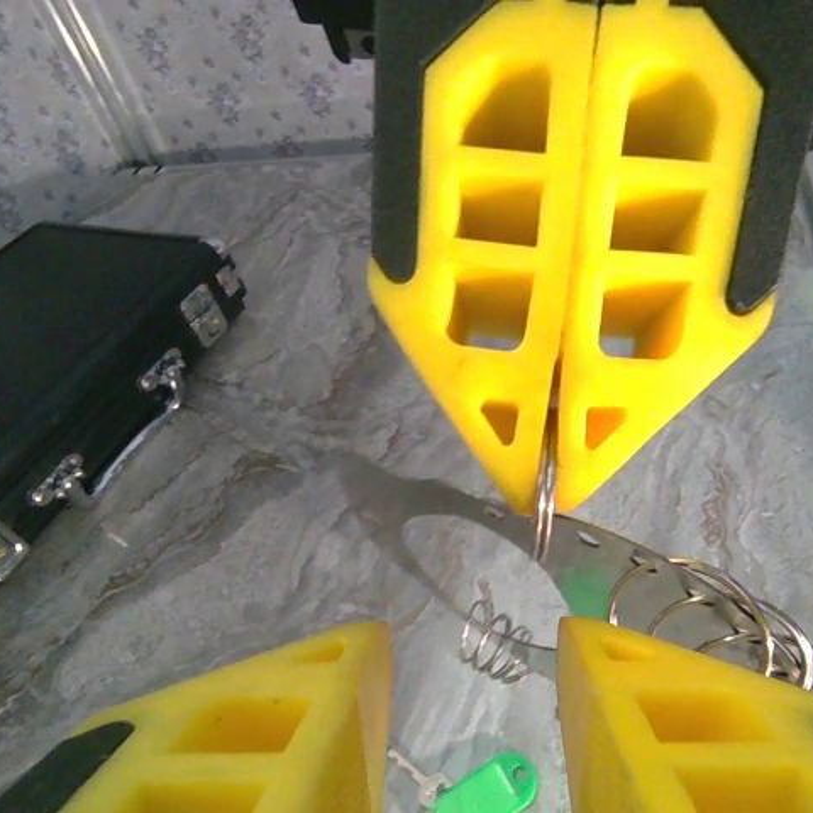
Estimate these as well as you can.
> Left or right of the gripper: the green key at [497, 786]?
right
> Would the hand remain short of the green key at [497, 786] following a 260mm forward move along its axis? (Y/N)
N.
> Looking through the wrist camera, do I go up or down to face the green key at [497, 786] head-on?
down
